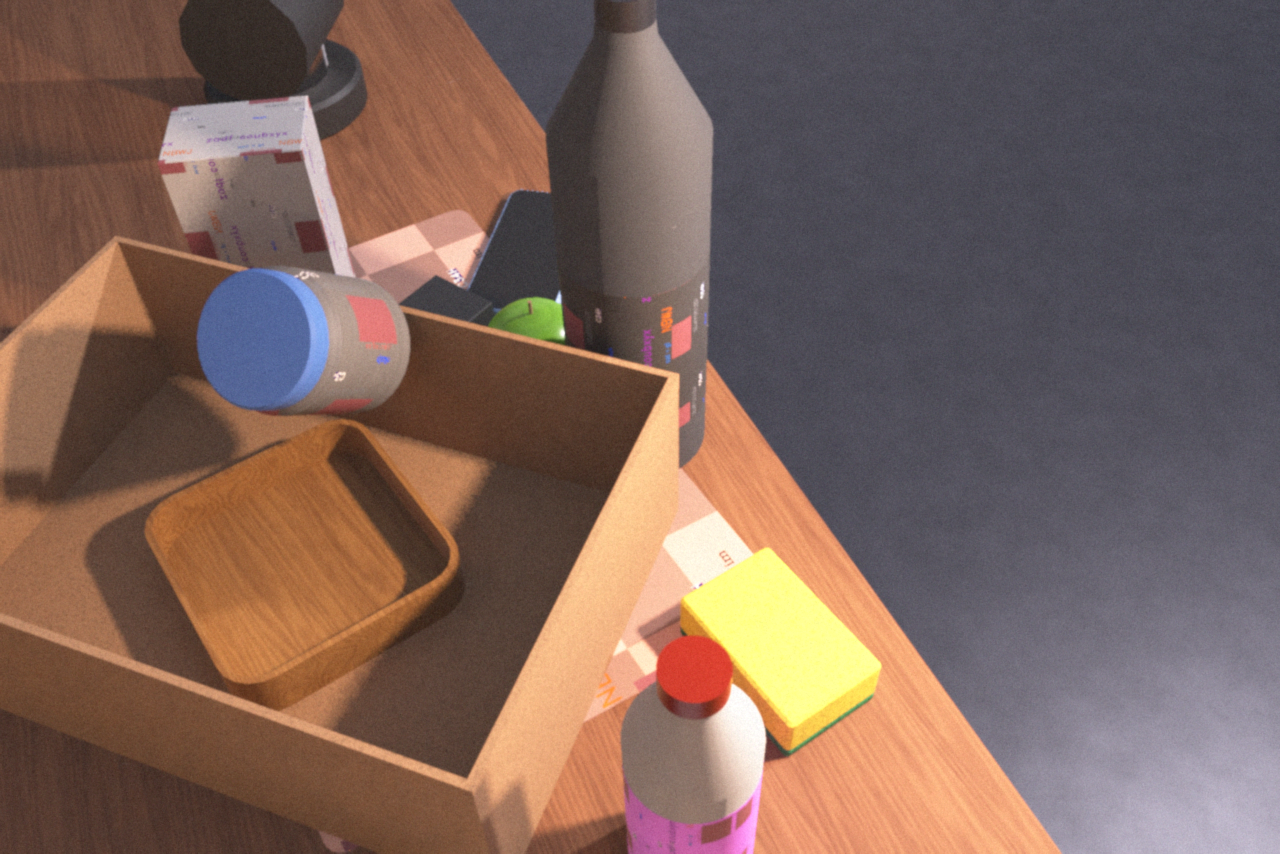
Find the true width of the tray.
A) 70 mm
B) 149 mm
B)
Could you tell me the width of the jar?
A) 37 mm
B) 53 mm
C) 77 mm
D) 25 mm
C)
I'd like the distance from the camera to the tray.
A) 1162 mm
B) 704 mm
B)
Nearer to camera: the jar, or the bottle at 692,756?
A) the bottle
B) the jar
A)
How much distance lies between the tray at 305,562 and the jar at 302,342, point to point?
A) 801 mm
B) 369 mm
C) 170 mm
C)
